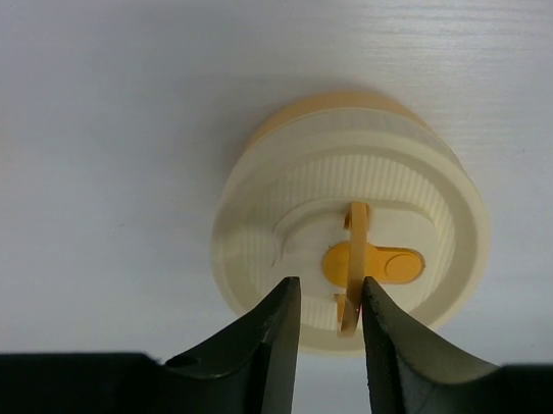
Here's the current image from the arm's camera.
What distance lies between the cream round plastic lid located at x=337, y=149 and the tips of the gripper? Use a full sentence.
Answer: The Euclidean distance from the gripper fingertips to the cream round plastic lid located at x=337, y=149 is 5.1 cm.
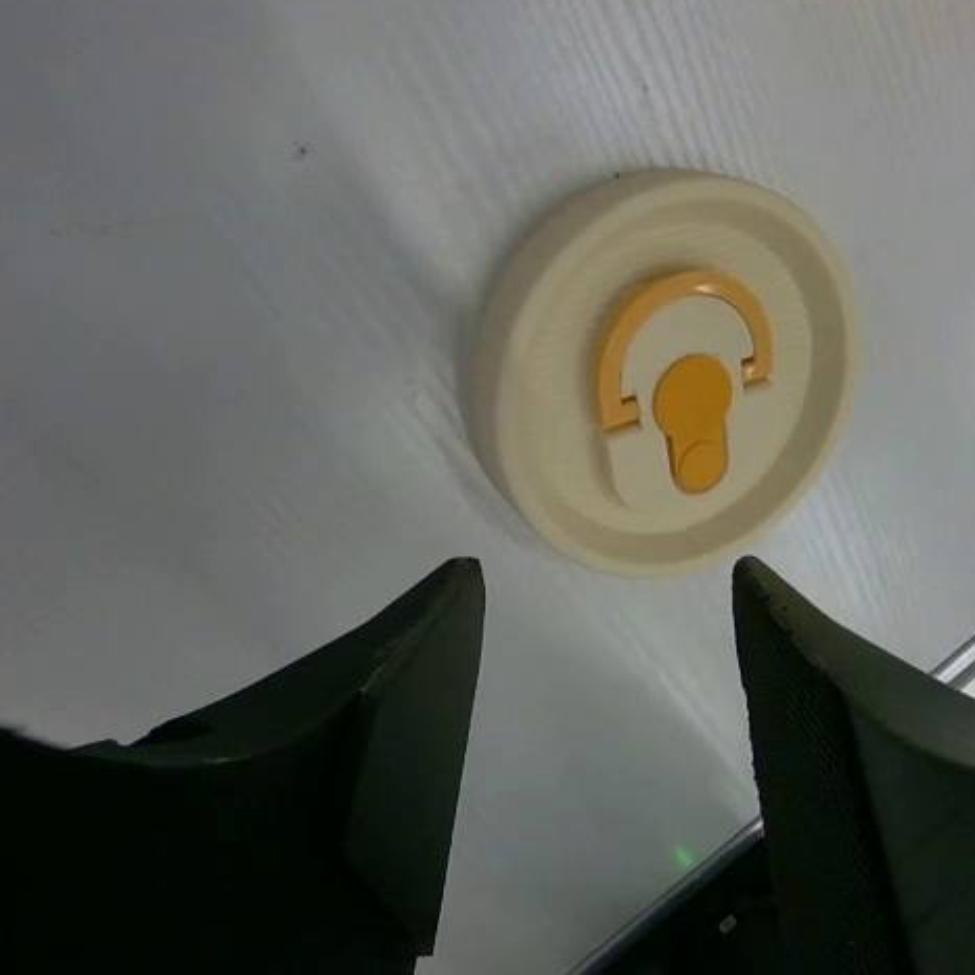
What distance lies between the cream round plastic lid located at x=666, y=363 and the tips of the gripper? Use a full sentence.
Answer: The Euclidean distance from the gripper fingertips to the cream round plastic lid located at x=666, y=363 is 8.8 cm.
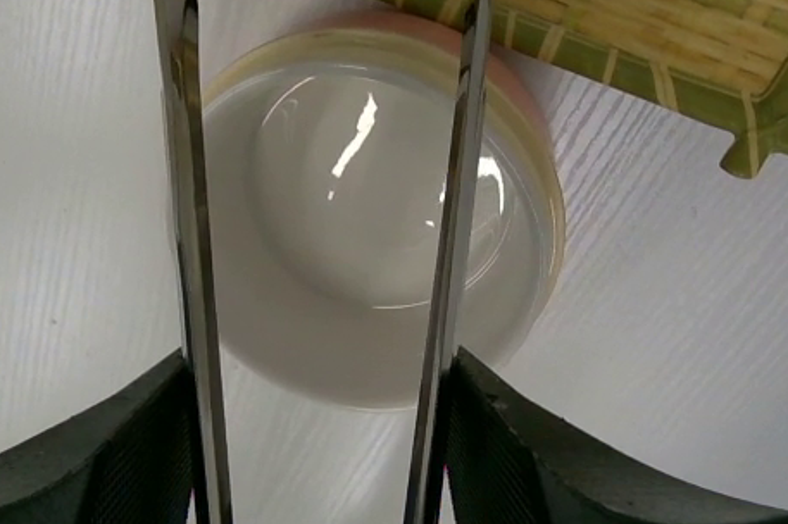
What distance lies between the white bowl located at x=330, y=121 and the tips of the gripper? Use a full sentence.
Answer: The Euclidean distance from the gripper fingertips to the white bowl located at x=330, y=121 is 9.0 cm.
